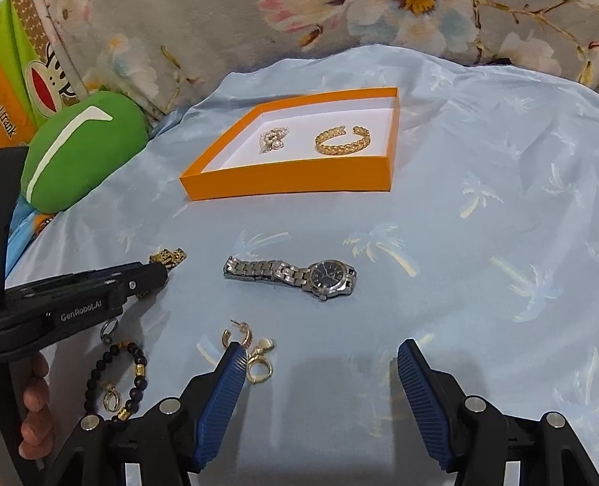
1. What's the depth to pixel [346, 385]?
121 mm
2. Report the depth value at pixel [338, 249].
189 mm
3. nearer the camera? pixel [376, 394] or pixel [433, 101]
pixel [376, 394]
